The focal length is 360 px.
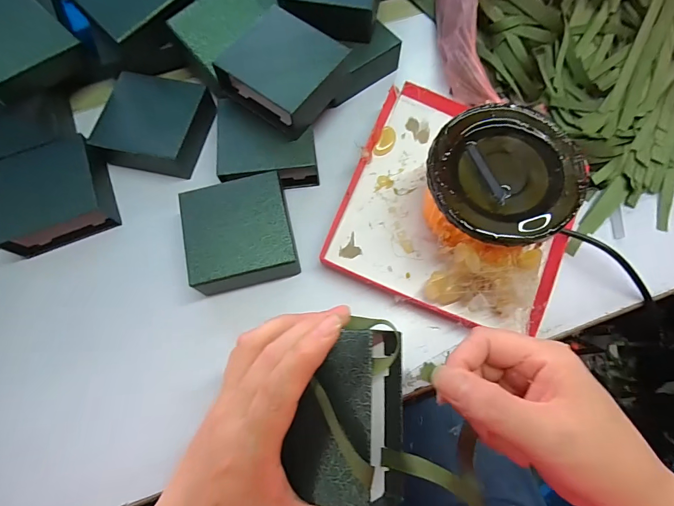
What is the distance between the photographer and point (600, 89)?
36.8cm

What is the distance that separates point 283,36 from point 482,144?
0.207m

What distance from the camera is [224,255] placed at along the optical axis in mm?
305

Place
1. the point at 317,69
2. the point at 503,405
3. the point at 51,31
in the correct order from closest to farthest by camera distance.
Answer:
the point at 503,405 < the point at 317,69 < the point at 51,31

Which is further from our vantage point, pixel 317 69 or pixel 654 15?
pixel 654 15

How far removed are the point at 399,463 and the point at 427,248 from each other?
18.9cm

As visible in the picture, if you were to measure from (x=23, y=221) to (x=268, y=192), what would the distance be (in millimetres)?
237

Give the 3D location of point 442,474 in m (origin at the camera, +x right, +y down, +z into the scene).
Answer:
(0.059, 0.124, 0.196)

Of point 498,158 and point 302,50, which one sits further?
point 302,50

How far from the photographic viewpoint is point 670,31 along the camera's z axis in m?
0.361

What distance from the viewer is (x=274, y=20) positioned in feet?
1.120

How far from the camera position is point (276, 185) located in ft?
1.070

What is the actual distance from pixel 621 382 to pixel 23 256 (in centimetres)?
113.1

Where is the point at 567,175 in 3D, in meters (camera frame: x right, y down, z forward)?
(0.174, -0.059, 0.270)

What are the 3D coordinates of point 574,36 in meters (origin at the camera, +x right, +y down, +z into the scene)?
(0.257, -0.235, 0.389)

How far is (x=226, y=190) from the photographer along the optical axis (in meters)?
0.326

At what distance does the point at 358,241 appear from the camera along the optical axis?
33.6 centimetres

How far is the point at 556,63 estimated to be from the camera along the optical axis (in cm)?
38.8

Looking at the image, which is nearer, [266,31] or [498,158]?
[498,158]

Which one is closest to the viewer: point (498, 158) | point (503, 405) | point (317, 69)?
point (503, 405)

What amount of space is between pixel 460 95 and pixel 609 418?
330mm

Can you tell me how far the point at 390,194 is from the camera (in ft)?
1.145

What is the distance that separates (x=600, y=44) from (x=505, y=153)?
226mm
